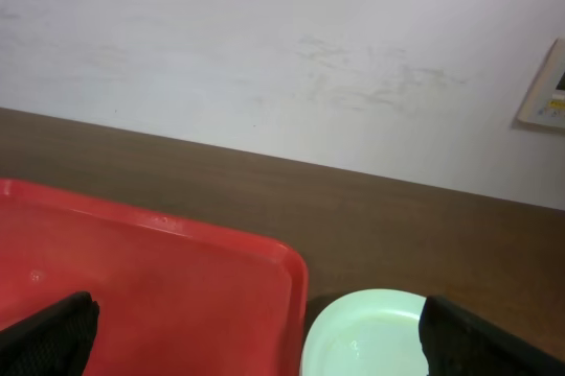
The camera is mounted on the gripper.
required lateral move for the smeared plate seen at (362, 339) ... right
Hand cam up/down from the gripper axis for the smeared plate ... down
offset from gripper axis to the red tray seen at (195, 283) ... left: 6.0 cm; down: 14.9 cm
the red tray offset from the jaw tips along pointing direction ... 18.5 cm
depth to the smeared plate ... 27.7 cm
